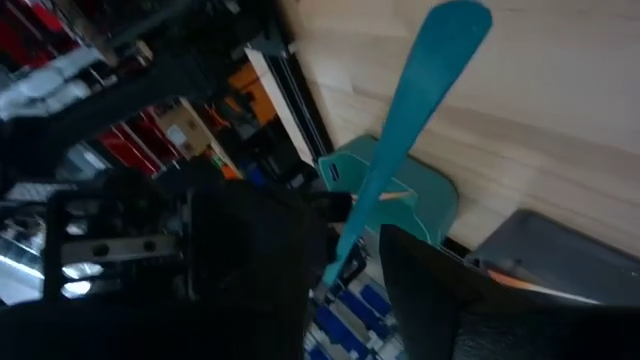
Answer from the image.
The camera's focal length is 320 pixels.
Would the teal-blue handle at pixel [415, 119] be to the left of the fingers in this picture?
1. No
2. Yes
1. No
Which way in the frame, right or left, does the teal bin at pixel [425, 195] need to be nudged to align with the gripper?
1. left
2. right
1. left
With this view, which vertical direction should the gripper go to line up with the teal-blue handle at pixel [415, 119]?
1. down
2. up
2. up
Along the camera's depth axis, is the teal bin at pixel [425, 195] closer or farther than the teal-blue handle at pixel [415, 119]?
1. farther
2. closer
1. farther
